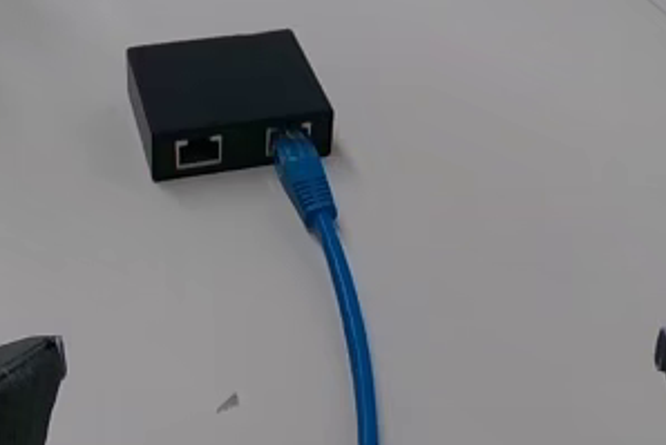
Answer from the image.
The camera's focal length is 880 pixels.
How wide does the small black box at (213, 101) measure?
5.9 centimetres.
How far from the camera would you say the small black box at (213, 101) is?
27.0 centimetres.
